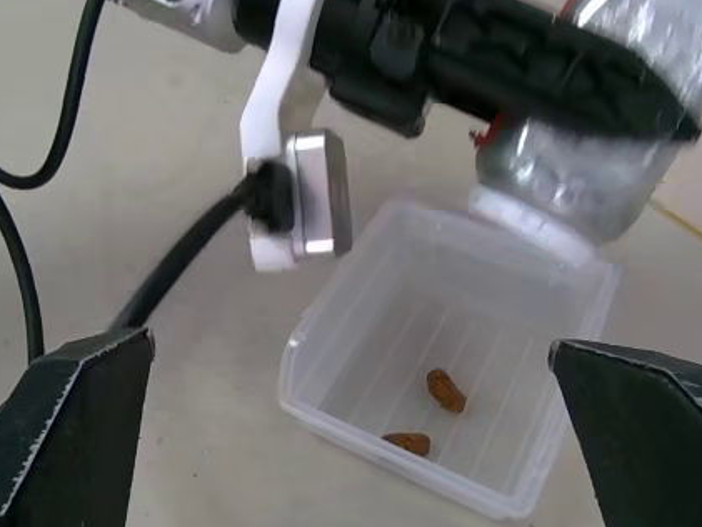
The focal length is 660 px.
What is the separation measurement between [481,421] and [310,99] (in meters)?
0.147

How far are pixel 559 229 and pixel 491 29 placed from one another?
59mm

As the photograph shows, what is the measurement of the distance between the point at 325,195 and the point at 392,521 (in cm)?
13.0

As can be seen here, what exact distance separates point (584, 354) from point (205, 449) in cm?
19.8

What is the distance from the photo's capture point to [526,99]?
0.179 m

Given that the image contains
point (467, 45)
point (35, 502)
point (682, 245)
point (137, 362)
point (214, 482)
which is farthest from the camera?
point (682, 245)

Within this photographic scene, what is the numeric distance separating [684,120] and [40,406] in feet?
0.563

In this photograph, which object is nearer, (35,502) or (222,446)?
(35,502)

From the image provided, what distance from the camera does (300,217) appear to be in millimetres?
187

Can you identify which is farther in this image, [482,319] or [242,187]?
[482,319]

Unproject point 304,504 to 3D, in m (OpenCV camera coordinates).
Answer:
(-0.018, 0.092, 0.247)

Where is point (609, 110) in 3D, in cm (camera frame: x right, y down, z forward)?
(6.6, -3.9, 17.5)

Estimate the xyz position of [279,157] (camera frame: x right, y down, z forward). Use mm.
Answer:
(-20, -30, 187)

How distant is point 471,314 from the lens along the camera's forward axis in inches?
12.10

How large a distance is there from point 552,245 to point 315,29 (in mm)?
92

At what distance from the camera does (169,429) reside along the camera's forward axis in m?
0.267

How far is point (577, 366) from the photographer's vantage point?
100mm

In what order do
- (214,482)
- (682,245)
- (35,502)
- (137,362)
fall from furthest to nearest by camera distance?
1. (682,245)
2. (214,482)
3. (137,362)
4. (35,502)

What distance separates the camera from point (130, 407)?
0.089 metres

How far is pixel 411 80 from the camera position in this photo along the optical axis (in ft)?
0.614

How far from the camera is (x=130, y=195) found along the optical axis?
36.2 cm

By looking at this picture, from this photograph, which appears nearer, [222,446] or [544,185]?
[544,185]

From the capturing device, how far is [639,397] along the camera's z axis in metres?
0.083
